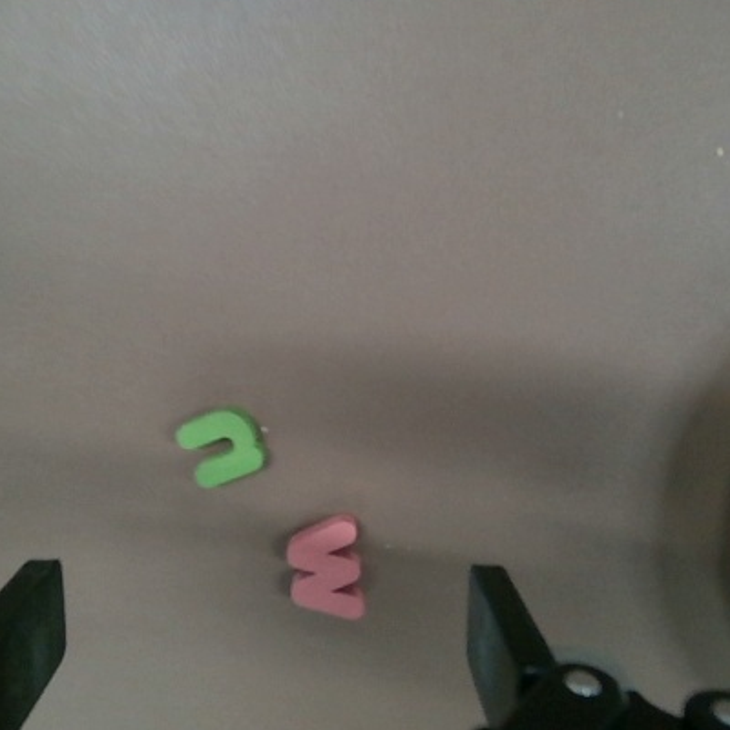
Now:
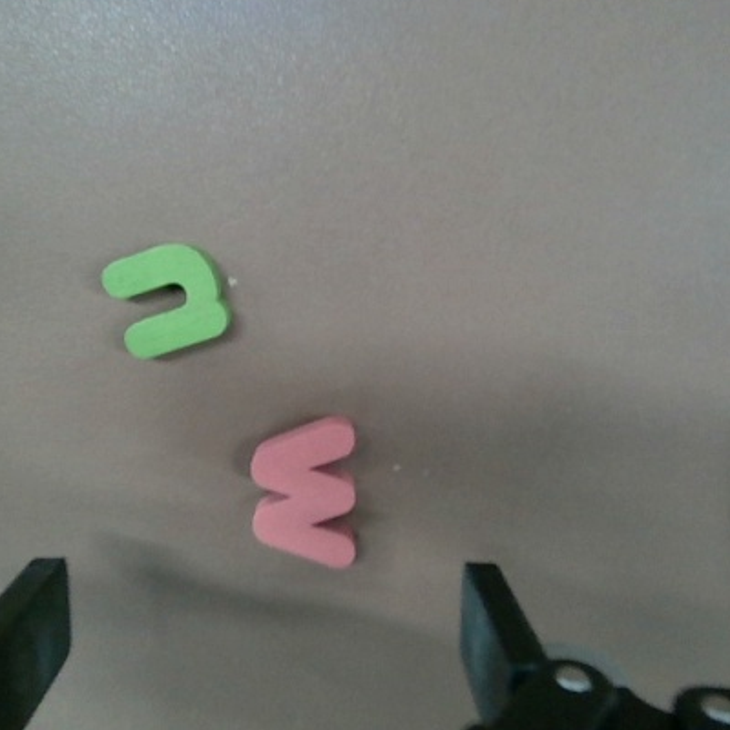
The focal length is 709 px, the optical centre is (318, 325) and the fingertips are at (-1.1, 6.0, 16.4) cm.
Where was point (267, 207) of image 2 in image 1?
[288, 376]
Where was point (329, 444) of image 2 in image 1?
[339, 535]
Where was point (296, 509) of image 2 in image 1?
[320, 581]
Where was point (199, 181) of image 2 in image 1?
[238, 361]
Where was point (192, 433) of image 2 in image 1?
[244, 535]
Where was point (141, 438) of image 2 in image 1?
[209, 540]
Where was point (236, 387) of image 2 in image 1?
[272, 500]
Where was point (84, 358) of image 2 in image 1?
[166, 488]
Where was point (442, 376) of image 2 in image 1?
[415, 481]
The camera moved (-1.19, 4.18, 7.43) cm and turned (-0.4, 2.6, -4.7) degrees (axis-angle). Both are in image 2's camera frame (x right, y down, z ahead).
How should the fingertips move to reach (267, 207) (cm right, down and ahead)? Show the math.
In image 1: (288, 376)
Lens distortion: small
Corrected for the turn = (288, 376) rotated by (0.4, -2.6, 4.7) degrees = (252, 367)
Parallax in y = 367 - 207 = 160 px
Pixels from centre = 367 - 325 = 42 px
Depth = (focal length · move down - pixels from centre · move ahead) / parallax = (709 · 4.18 - 42 · 7.43) / 160 = (2963.62 - 312.06) / 160 = 2651.56 / 160 = 16.6 cm
Right of the camera = (x - centre x) · depth / focal length = (267 - 318) · 16.6 / 709 = -1.2 cm
Down from the camera = (y - centre y) · depth / focal length = (207 - 325) · 16.6 / 709 = -2.8 cm
Offset = (right, down, depth) - fingertips = (-1.2, -2.8, 16.6) - (-1.1, 6.0, 16.4) = (-0.1, -8.8, 0.2) cm
If I closed now, would that point be between the fingertips? no
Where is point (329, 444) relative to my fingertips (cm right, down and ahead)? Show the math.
In image 1: (339, 535)
Lens distortion: small
Corrected for the turn = (339, 535) rotated by (0.4, -2.6, 4.7) degrees = (290, 529)
Parallax in y = 529 - 444 = 85 px
Pixels from centre = 529 - 325 = 204 px
Depth = (focal length · move down - pixels from centre · move ahead) / parallax = (709 · 4.18 - 204 · 7.43) / 85 = (2963.62 - 1515.72) / 85 = 1447.9 / 85 = 17.0 cm
Right of the camera = (x - centre x) · depth / focal length = (329 - 318) · 17.0 / 709 = 0.3 cm
Down from the camera = (y - centre y) · depth / focal length = (444 - 325) · 17.0 / 709 = 2.9 cm
Offset = (right, down, depth) - fingertips = (0.3, 2.9, 17.0) - (-1.1, 6.0, 16.4) = (1.4, -3.1, 0.6) cm
If I closed now, would that point be between the fingertips? no
